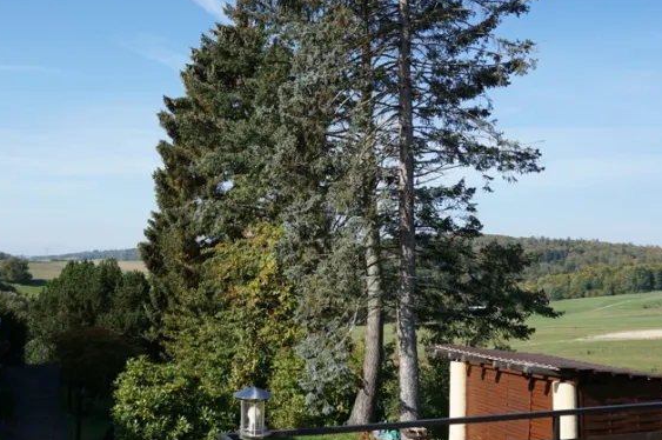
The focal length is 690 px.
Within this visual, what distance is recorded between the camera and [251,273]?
23422 millimetres

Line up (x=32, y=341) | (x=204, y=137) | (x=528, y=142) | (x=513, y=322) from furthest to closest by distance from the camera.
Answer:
(x=32, y=341) > (x=204, y=137) > (x=513, y=322) > (x=528, y=142)

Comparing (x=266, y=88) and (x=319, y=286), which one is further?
(x=266, y=88)

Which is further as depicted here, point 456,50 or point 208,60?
point 208,60

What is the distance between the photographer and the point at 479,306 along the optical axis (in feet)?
61.3

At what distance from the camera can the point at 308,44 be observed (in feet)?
53.3

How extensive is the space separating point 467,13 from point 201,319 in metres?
16.4

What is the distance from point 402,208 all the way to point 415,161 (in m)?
1.20

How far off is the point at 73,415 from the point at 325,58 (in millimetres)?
13366

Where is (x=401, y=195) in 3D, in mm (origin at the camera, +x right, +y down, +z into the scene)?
(1571, -554, 15800)

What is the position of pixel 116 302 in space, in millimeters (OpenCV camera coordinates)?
(-10061, 3914, 31649)

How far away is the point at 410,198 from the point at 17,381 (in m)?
19.1

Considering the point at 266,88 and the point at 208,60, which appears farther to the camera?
the point at 208,60

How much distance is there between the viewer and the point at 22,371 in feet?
97.8

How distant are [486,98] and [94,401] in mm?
15613

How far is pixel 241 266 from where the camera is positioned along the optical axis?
79.1 ft

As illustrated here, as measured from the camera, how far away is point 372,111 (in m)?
16.6

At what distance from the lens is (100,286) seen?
32718 millimetres

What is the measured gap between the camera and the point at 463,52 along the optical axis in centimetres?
1631

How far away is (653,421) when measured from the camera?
1418 centimetres

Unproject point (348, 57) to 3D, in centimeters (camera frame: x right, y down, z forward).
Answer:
(41, -387, 1631)

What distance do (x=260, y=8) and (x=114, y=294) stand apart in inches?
619

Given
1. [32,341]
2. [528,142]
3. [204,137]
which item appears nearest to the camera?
[528,142]
